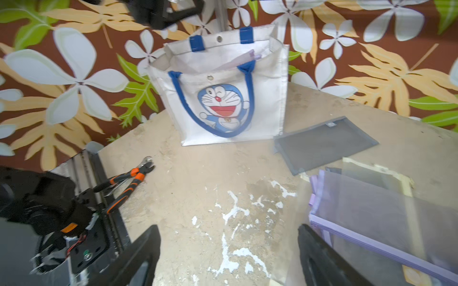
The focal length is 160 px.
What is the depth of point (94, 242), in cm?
35.7
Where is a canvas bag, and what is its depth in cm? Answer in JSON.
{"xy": [240, 115], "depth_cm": 42.6}
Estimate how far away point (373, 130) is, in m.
0.436
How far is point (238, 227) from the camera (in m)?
0.336
